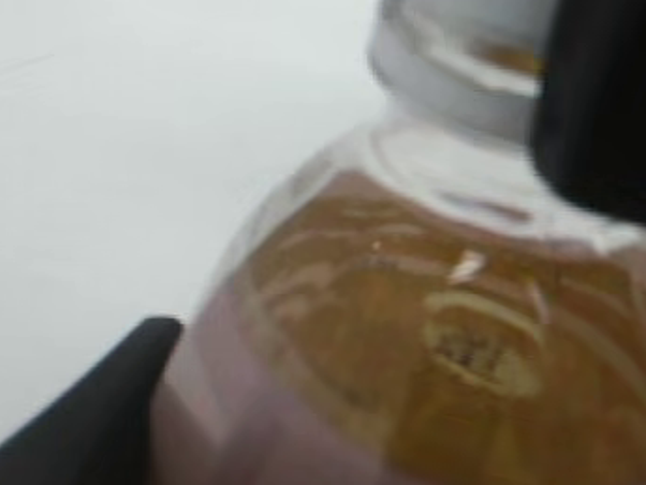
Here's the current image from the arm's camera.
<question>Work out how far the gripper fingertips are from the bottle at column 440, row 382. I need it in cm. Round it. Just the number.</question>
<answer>4</answer>
